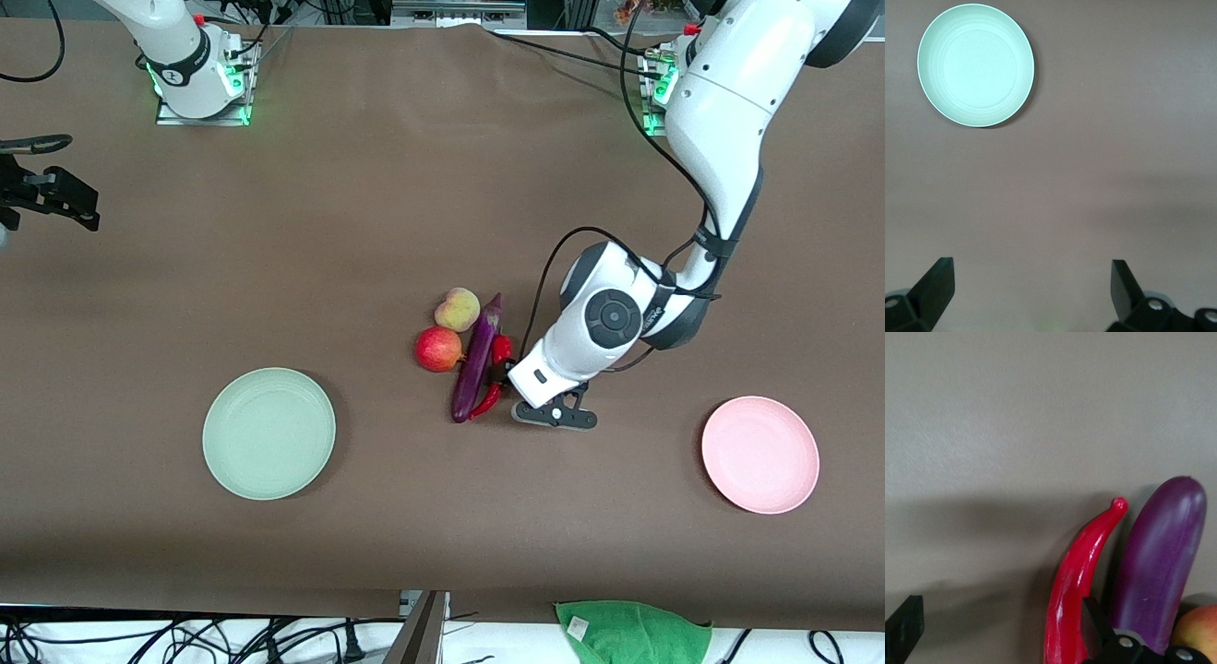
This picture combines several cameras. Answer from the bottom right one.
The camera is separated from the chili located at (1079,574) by 17.3 centimetres.
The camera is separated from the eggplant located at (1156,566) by 15.8 centimetres.
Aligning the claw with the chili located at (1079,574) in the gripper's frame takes 4.9 centimetres to the right and 1.4 centimetres up.
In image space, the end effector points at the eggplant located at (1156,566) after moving up.
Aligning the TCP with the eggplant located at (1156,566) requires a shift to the right.
